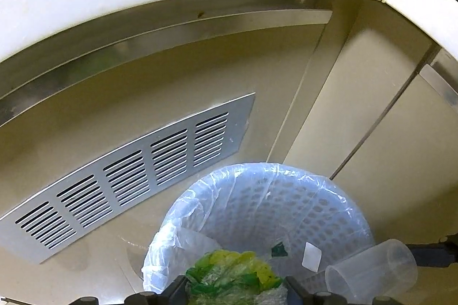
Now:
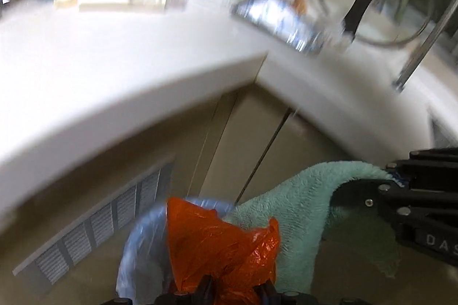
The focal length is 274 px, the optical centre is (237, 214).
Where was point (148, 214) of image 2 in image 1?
[208, 176]
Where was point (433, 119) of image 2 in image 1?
out of view
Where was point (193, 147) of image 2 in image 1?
[284, 86]
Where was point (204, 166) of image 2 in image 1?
[295, 120]
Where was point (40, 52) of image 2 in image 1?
out of view
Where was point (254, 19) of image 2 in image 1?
out of view
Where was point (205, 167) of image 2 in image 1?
[297, 123]
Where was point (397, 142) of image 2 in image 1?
out of view
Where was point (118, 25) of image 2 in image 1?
out of view
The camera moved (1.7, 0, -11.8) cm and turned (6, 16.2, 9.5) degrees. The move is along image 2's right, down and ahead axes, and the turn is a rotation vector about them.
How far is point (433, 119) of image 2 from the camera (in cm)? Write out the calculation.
Match in image 1: out of view, so can't triangulate
Depth by eye ≈ 51.9 cm
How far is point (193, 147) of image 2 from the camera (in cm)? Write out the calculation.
Match in image 1: (284, 86)
Lens distortion: too large to triangulate
Depth by eye ≈ 34.2 cm
